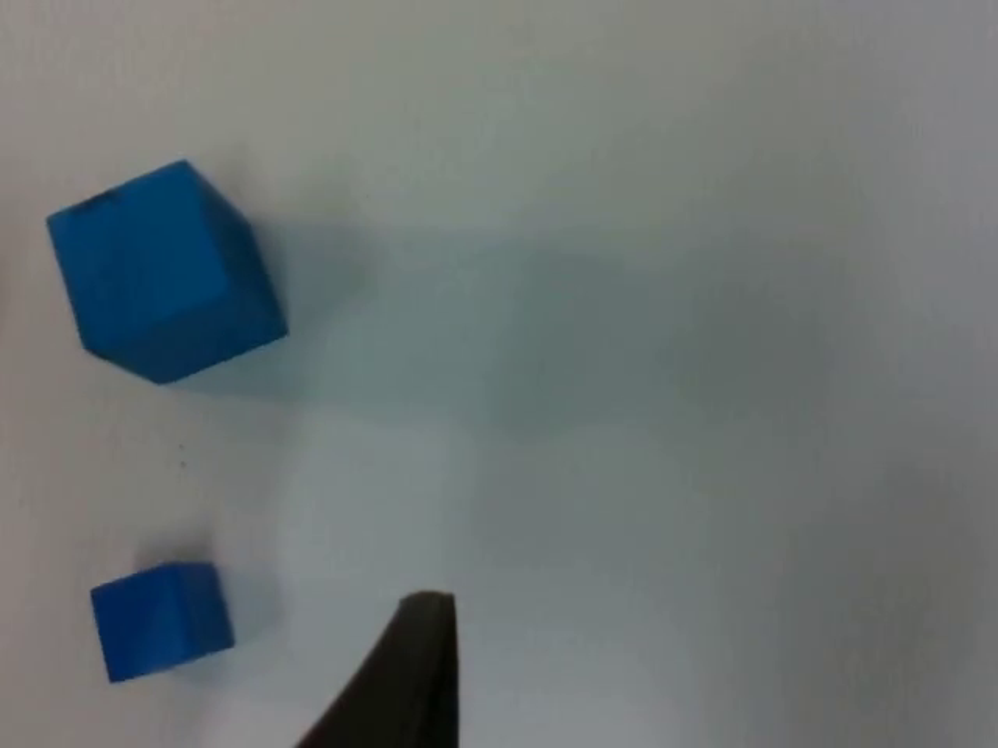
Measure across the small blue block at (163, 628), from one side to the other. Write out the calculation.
True size: about 3.0 cm
Edge pixels: (148, 570), (174, 666)
Size in pixels = sqrt((174 - 148)^2 + (666 - 570)^2) = 99 px
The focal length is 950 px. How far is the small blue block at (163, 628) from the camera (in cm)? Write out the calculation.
Distance = focal length * true size / size in pixels = 950 * 3.0 / 99 = 28.8 cm
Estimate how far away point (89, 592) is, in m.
0.32
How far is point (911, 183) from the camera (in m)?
0.31
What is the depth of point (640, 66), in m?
0.34
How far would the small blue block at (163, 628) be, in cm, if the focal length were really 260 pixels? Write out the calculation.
Distance = focal length * true size / size in pixels = 260 * 3.0 / 99 = 7.9 cm
